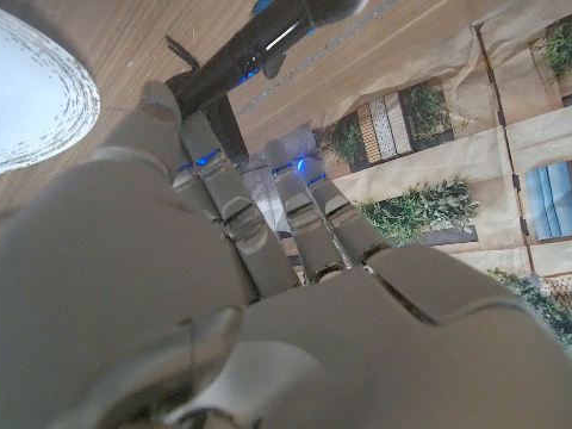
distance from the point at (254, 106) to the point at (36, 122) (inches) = 10.9
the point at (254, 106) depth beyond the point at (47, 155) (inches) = 5.8
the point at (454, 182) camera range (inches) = 21.0
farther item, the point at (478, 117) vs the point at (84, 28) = point at (478, 117)
